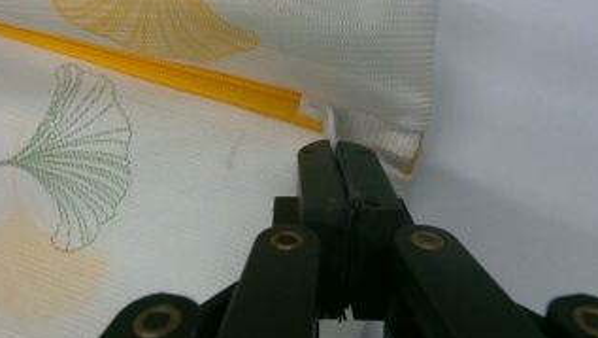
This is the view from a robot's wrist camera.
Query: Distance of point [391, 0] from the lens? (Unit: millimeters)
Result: roughly 89mm
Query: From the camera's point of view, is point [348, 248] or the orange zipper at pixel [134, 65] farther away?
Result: the orange zipper at pixel [134, 65]
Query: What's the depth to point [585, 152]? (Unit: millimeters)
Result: roughly 120mm
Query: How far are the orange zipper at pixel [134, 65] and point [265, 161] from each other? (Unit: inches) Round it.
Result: roughly 2in
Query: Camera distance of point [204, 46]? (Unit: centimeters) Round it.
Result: roughly 12cm
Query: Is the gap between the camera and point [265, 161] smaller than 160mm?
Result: yes
